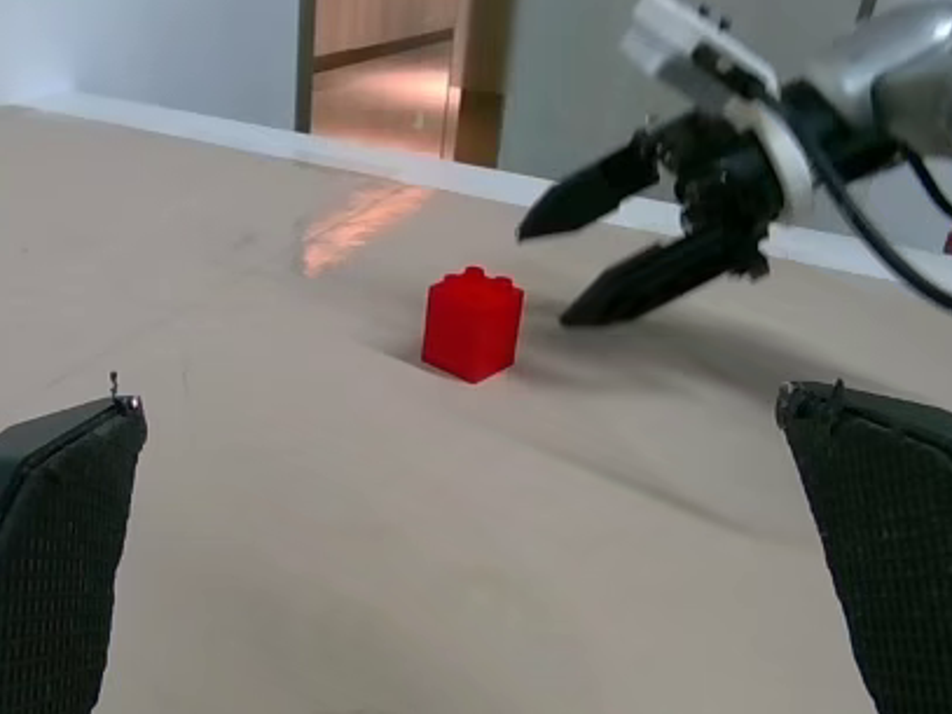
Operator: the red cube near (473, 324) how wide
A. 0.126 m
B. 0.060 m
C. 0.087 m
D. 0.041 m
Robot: D. 0.041 m
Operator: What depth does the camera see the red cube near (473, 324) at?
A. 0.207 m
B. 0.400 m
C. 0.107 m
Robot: B. 0.400 m
